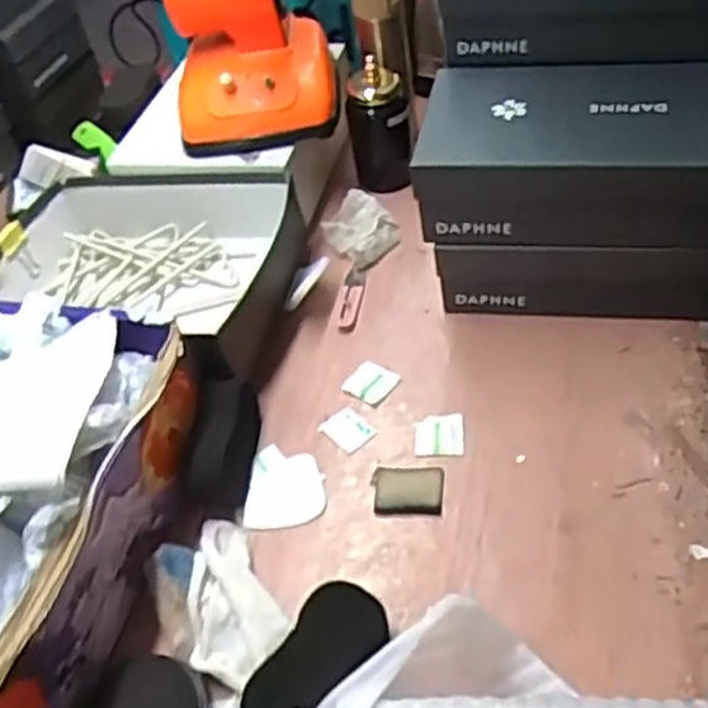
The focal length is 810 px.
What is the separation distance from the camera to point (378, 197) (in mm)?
985

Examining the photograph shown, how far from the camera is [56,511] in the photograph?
22.74 inches

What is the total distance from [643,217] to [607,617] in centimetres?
35.2

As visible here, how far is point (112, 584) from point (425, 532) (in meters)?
0.253

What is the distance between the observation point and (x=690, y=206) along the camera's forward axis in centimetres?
71.2

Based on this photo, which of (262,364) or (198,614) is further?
(262,364)

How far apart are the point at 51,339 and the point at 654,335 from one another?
1.849 feet

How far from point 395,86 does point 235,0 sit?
0.202 meters

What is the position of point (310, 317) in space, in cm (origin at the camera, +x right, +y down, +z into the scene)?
(-4.7, -4.0, 88.7)

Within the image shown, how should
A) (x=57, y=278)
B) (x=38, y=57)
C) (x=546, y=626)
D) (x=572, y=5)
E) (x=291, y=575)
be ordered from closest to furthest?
(x=546, y=626) → (x=291, y=575) → (x=572, y=5) → (x=57, y=278) → (x=38, y=57)

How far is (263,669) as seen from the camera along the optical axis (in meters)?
0.599

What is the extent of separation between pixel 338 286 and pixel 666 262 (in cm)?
35.3

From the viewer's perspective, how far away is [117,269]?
37.75 inches

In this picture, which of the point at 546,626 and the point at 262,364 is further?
the point at 262,364

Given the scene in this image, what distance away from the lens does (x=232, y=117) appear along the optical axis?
917mm

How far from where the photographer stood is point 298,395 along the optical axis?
81.4 centimetres

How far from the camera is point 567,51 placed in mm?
808

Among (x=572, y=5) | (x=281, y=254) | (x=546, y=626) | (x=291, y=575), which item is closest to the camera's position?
(x=546, y=626)

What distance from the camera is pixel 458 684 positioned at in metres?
0.595

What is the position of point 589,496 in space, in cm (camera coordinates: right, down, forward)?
(20.3, 12.3, 69.4)

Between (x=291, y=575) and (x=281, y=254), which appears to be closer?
(x=291, y=575)

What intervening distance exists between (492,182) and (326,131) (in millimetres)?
282

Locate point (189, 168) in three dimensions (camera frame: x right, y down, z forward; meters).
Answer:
(-0.186, -0.212, 0.934)
